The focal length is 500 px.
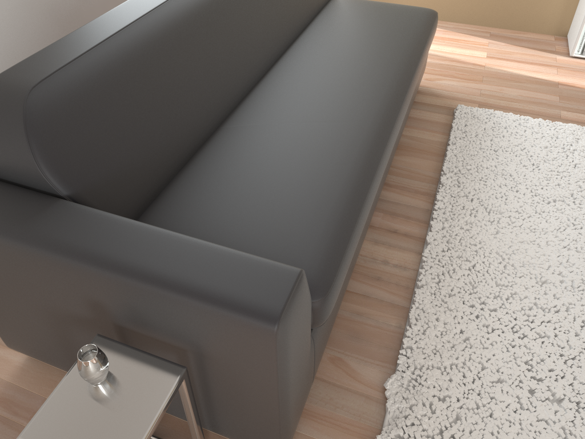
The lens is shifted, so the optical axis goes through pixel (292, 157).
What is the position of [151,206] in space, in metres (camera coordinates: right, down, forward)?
(-0.40, 0.14, 1.43)

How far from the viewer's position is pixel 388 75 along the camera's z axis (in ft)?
6.69

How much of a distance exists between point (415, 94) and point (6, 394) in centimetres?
208

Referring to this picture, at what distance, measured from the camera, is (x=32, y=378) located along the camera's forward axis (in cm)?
153

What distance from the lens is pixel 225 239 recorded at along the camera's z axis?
1.33 m

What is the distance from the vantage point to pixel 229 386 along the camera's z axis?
44.2 inches

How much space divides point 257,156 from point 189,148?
214mm

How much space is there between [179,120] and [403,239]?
98 centimetres

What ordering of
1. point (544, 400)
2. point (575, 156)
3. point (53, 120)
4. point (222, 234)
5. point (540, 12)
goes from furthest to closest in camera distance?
point (540, 12) → point (575, 156) → point (544, 400) → point (222, 234) → point (53, 120)

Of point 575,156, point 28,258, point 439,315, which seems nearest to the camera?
point 28,258

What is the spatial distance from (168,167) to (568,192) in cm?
167

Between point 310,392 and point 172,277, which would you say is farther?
point 310,392

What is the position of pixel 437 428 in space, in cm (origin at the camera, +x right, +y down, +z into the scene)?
(39, 74, 137)

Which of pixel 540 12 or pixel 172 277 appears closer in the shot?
pixel 172 277

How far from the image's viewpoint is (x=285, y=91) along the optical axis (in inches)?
76.2

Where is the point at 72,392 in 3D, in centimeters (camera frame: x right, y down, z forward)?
(-44, 47, 101)

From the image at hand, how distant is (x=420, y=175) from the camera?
2280mm

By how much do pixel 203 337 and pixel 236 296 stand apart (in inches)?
5.5

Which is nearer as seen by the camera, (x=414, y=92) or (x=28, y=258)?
(x=28, y=258)

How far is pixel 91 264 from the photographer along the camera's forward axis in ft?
3.44

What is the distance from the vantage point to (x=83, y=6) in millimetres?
2493

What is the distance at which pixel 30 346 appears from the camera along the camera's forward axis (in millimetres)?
1438

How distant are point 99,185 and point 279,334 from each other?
2.10ft
